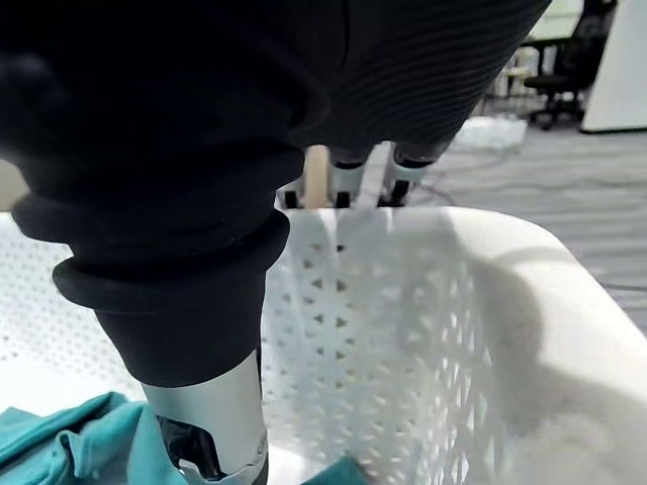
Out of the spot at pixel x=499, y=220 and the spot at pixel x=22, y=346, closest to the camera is the spot at pixel x=499, y=220.
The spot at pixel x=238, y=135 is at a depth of 4.9 cm.
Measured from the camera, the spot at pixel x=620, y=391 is 5.7 cm away.
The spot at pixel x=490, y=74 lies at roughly 6.7 cm from the camera.
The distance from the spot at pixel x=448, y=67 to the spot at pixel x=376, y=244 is 6.4 cm.
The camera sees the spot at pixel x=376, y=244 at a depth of 11.7 cm.
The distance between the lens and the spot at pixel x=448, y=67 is 6.3 cm.
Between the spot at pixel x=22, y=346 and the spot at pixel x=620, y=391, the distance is 35.9 cm.
